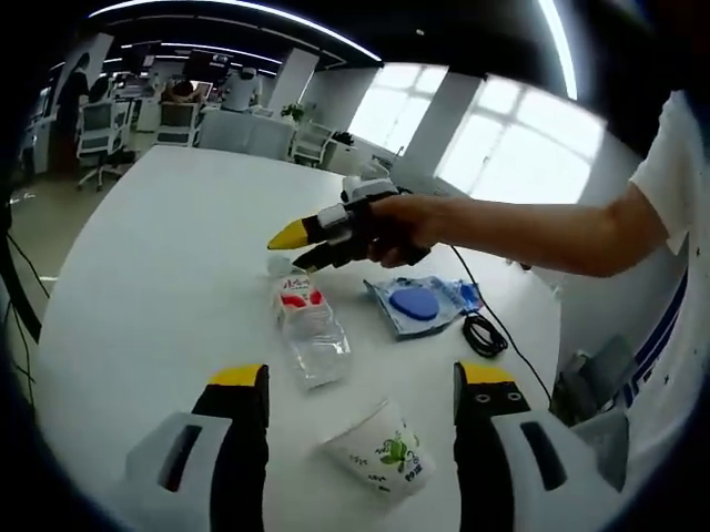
Find the difference in distance from the camera, the point at (203, 298) versus the point at (285, 427). I need it in centimetres. -> 6.7cm
Farther one, the blue packet located at (419, 302) or the point at (229, 261)? -> The blue packet located at (419, 302)
Judging by depth only, is the point at (430, 129) nearer to the viewer than the white paper cup located at (383, 449)? -> Nope
Is the point at (350, 280) or the point at (430, 156) the nearer one? -> The point at (350, 280)
How far is the point at (234, 360) from me, looking through this camera? I need it in centimetres. -> 19.1cm
Between the white paper cup located at (383, 449) and the point at (430, 129), how far is it? I need it in centimetres. -> 345.9cm
